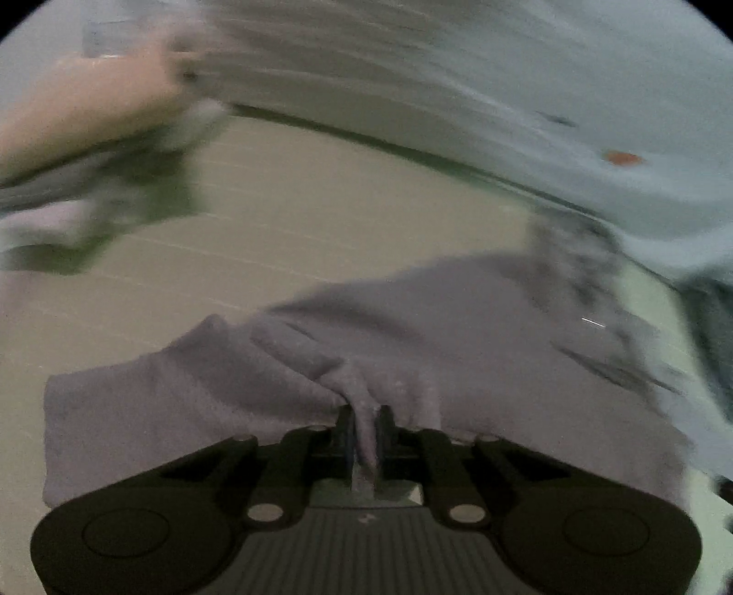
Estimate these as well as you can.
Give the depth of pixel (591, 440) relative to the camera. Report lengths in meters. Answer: 0.227 m
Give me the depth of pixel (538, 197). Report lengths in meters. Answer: 0.449 m
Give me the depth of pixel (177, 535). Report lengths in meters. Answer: 0.045 m
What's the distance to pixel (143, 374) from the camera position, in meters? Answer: 0.164 m
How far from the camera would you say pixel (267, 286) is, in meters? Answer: 0.241 m
